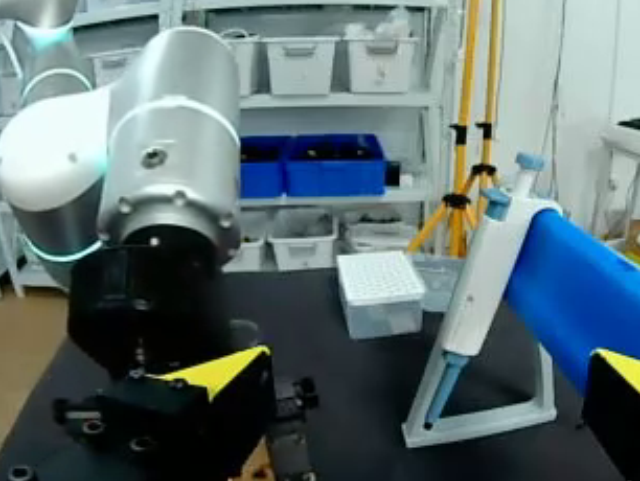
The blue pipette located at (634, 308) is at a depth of 0.16 metres.
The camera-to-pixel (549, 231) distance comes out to 0.24 metres.
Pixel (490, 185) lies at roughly 1.98 metres from the camera.
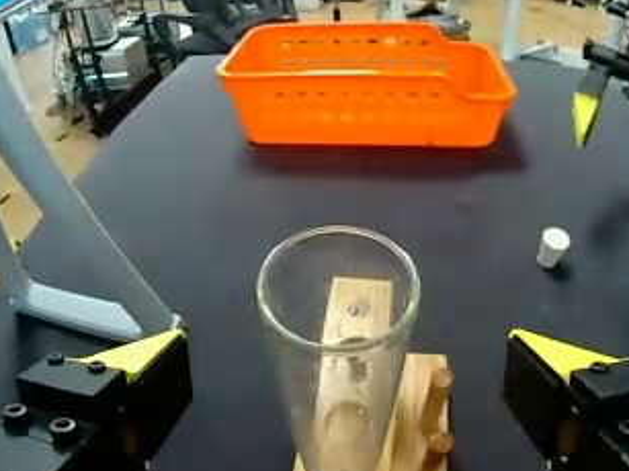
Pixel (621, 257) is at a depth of 0.30 metres.
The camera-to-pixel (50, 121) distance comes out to 2.28 metres.
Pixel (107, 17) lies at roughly 2.32 metres from the camera.
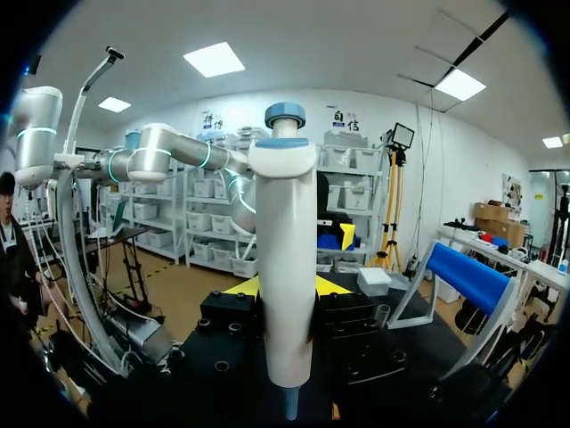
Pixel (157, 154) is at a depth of 0.43 metres.
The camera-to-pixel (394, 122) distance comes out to 2.18 metres.
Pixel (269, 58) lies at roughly 1.65 metres from the camera.
